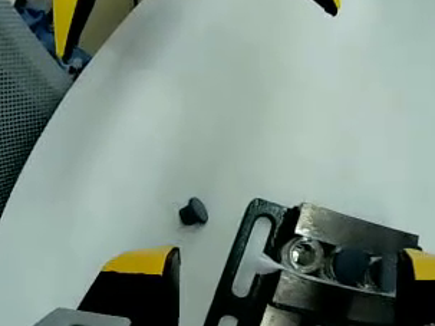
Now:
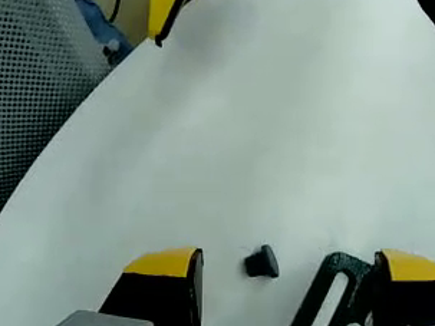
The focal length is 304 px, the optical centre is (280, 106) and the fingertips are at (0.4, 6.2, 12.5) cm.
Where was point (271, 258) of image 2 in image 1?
[197, 208]
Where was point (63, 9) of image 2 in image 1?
[29, 44]
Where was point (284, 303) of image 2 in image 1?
[218, 247]
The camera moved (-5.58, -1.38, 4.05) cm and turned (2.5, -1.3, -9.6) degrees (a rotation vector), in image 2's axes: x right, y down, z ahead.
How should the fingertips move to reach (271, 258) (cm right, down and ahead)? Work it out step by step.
Match in image 1: (197, 208)
Lens distortion: too large to triangulate
Estimated depth ≈ 14.4 cm
Right of the camera ≈ -0.5 cm
Down from the camera ≈ 7.9 cm
From the fingertips = (right, down, depth) - fingertips = (-0.5, 7.9, 14.4) - (0.4, 6.2, 12.5) = (-0.9, 1.7, 1.9) cm
Between the fingers? no
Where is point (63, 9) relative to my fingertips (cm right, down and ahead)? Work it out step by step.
Match in image 1: (29, 44)
Lens distortion: too large to triangulate
Estimated depth ≈ 15.2 cm
Right of the camera ≈ -14.0 cm
Down from the camera ≈ -6.3 cm
From the fingertips = (right, down, depth) - fingertips = (-14.0, -6.3, 15.2) - (0.4, 6.2, 12.5) = (-14.4, -12.5, 2.7) cm
Between the fingers? no
